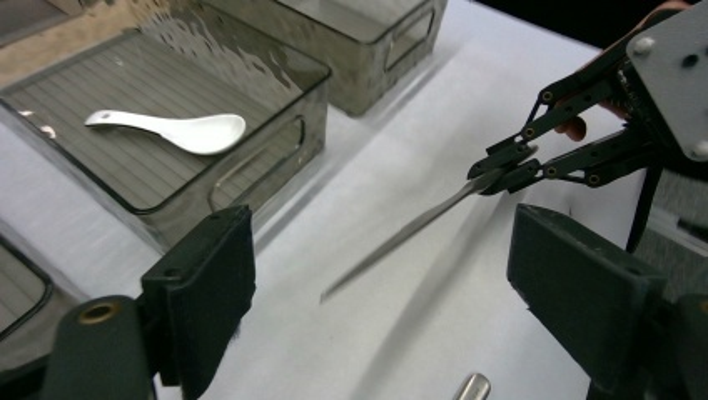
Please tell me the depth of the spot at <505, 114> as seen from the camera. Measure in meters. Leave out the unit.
0.355
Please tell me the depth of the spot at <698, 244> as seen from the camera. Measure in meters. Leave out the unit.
1.025
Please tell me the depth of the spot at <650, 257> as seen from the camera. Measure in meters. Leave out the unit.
0.992
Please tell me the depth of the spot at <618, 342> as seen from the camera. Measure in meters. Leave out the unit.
0.067
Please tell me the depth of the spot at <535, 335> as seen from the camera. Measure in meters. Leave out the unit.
0.235
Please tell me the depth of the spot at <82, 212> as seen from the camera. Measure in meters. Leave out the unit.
0.253
